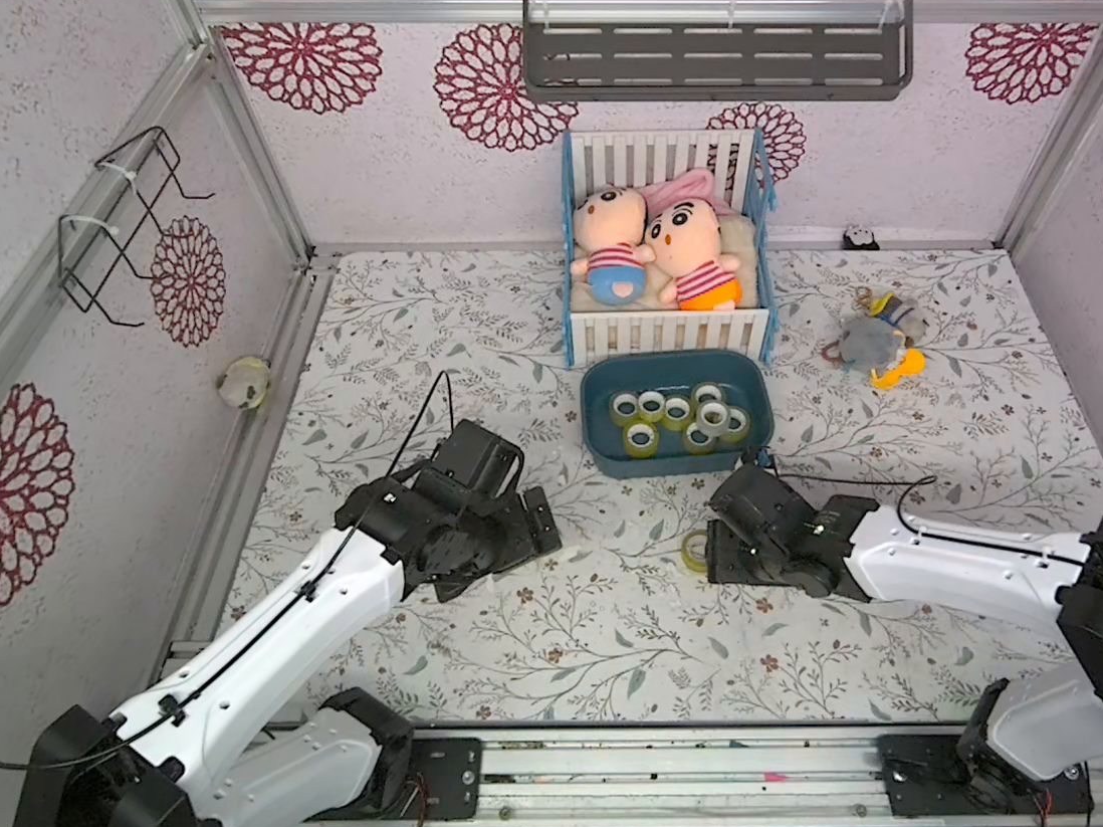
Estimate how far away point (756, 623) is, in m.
0.858
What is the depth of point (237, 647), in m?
0.463
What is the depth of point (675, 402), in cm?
102.6
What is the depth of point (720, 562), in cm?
78.9
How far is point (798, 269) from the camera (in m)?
1.218
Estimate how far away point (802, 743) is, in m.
0.787
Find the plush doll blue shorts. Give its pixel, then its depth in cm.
(611, 230), 108.2 cm
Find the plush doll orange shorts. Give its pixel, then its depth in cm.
(684, 243), 104.2 cm
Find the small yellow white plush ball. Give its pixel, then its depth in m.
(246, 380), 1.047 m
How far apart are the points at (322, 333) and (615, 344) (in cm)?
45.3
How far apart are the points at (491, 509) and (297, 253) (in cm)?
73.0
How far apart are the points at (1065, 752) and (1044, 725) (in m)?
0.030
